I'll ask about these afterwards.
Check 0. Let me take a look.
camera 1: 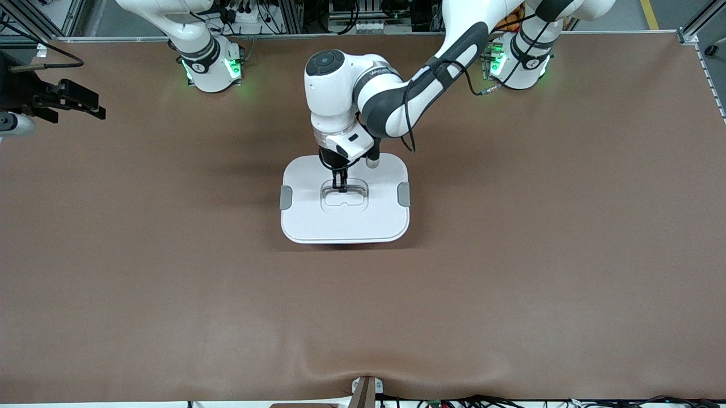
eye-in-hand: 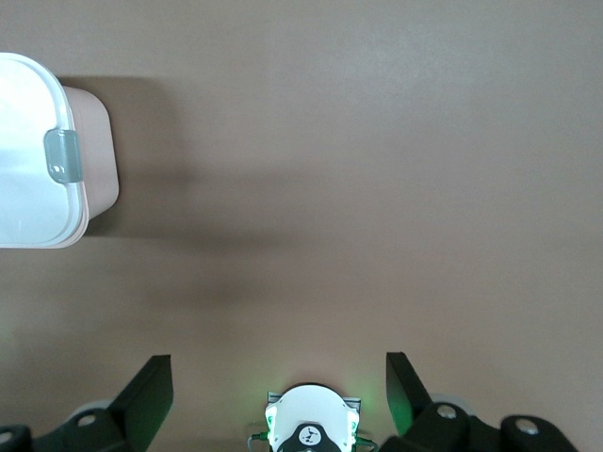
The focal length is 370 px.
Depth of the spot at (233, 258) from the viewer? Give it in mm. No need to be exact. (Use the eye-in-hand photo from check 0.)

~649 millimeters

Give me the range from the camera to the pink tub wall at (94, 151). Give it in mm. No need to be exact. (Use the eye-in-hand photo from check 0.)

~523 millimeters

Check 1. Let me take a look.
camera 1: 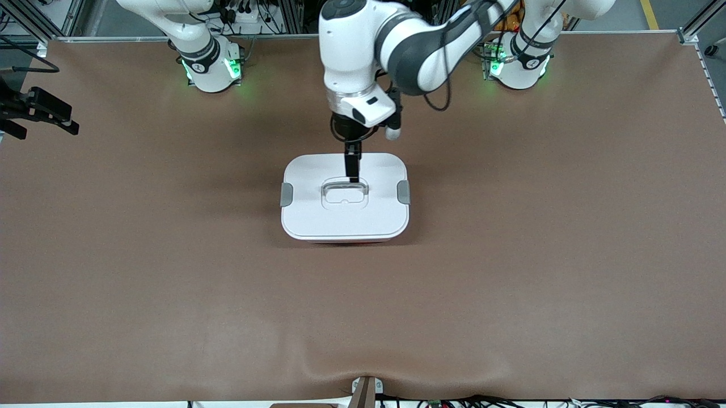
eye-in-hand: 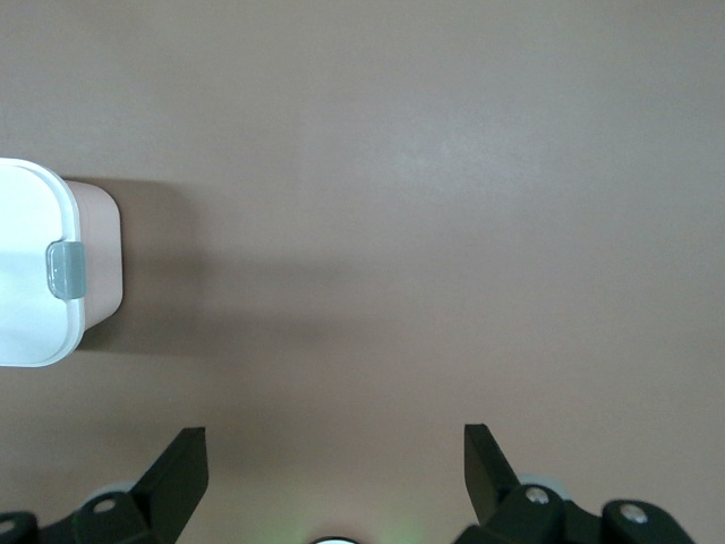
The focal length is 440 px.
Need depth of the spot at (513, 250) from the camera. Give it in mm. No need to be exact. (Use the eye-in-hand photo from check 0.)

~612 millimeters

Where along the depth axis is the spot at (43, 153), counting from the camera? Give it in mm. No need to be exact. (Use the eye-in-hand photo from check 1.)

~619 millimeters

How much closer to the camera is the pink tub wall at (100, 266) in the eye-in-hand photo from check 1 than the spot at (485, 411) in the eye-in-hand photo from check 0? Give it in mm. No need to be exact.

155 millimeters

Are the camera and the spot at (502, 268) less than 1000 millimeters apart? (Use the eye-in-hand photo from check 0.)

yep

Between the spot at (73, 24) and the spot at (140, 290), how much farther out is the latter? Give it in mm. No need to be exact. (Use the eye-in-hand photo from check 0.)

~133 millimeters

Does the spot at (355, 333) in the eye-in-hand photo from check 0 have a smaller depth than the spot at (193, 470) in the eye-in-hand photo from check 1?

nope

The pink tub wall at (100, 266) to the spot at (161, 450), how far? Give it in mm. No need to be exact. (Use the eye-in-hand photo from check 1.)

~318 millimeters

